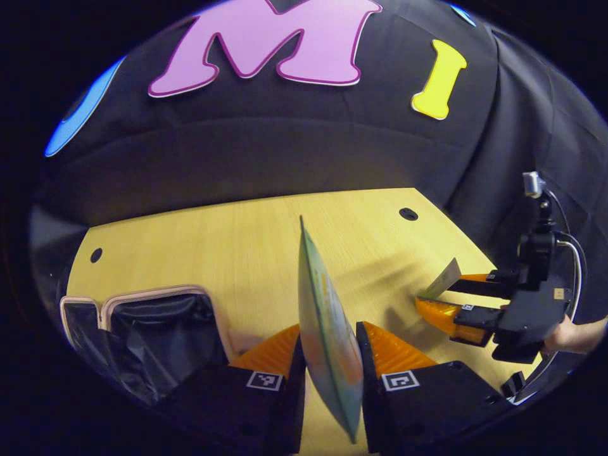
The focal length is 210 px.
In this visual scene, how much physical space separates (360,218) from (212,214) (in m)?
0.35

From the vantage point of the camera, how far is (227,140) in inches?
12.88

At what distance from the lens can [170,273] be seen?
325 millimetres

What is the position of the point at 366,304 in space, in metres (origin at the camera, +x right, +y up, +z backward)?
(0.102, -0.147, -0.308)

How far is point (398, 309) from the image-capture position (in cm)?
29.8

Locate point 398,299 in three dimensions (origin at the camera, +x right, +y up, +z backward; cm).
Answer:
(16.5, -14.8, -31.4)

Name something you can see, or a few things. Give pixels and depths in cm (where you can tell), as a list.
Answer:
- small tube [443,280]
- flat skin care sachet [327,329]: 8.3 cm
- wooden table [232,246]: 38.7 cm
- open suitcase [150,329]

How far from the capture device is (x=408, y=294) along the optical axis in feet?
1.06

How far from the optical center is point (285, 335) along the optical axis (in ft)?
0.38

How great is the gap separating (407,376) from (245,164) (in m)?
0.42

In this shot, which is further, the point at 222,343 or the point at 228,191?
the point at 228,191

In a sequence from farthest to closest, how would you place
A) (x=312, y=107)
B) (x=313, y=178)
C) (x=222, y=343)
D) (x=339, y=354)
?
(x=313, y=178) → (x=312, y=107) → (x=222, y=343) → (x=339, y=354)

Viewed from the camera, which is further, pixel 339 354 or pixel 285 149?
pixel 285 149

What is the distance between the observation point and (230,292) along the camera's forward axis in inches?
12.29

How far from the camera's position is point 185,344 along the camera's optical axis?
8.29 inches

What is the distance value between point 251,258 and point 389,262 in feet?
0.90

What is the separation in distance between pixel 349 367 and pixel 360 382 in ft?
0.04

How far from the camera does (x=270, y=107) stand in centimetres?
29.6
